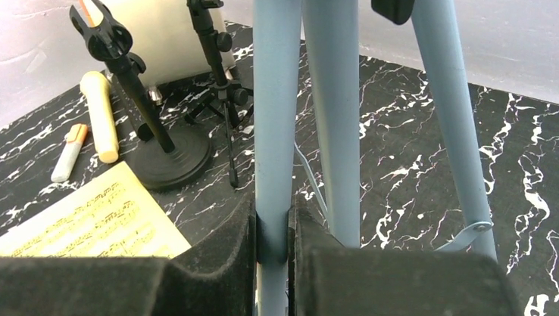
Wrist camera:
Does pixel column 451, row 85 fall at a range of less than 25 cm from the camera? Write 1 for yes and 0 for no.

1

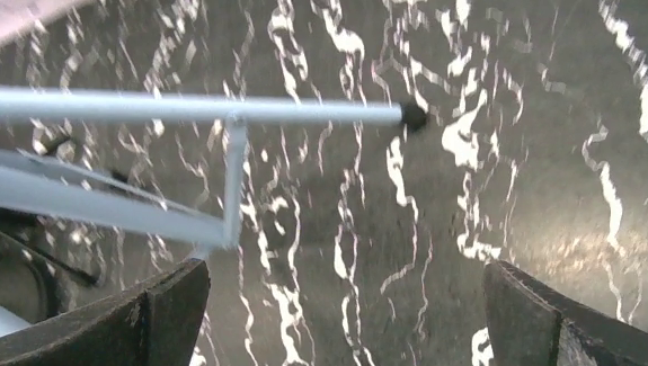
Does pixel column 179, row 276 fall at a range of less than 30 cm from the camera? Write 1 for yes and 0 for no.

1

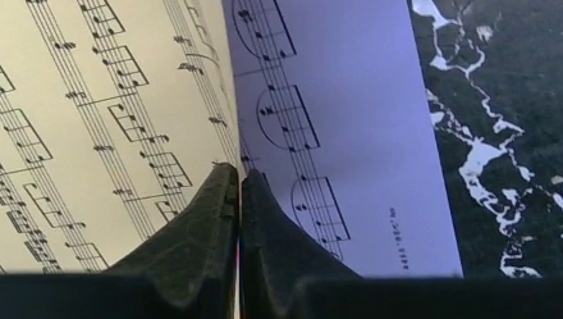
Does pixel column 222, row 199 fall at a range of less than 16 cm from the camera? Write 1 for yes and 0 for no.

1

